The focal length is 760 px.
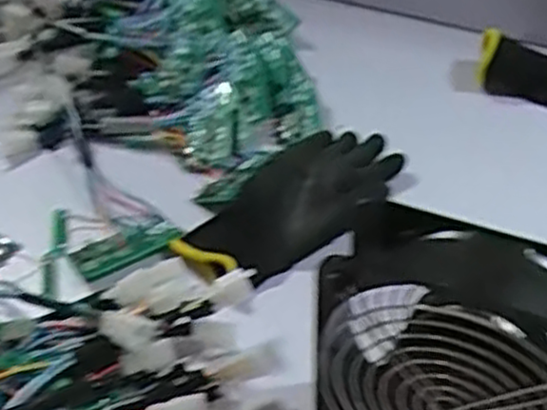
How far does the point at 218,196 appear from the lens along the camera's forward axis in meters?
0.613

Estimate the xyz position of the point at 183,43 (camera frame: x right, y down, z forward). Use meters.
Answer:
(-0.085, -0.152, 0.720)

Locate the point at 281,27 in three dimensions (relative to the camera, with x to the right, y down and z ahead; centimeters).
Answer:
(0.8, -18.9, 81.0)

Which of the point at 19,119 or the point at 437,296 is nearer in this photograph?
the point at 437,296

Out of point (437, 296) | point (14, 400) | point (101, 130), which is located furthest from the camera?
point (101, 130)

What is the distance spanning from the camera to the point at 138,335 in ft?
1.452

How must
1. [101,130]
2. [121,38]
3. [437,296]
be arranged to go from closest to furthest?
1. [437,296]
2. [101,130]
3. [121,38]

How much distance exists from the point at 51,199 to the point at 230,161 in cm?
18.2

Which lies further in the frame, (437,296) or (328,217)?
(328,217)

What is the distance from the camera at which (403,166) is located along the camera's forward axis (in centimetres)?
64.1

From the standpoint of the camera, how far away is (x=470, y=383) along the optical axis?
35.3cm

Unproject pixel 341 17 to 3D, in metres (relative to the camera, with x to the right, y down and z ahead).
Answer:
(0.074, -0.206, 0.838)

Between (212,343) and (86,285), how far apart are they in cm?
12.2

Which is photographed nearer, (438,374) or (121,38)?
(438,374)

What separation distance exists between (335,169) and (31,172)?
27.4 centimetres

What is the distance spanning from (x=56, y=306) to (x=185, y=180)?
7.83 inches

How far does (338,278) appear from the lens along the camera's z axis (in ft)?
1.167

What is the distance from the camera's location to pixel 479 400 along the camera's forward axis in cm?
35.3

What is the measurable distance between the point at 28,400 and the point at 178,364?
3.37 inches

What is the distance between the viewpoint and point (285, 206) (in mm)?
591

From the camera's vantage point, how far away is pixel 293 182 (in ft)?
1.977

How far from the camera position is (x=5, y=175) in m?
0.687

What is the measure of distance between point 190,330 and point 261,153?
21.7cm
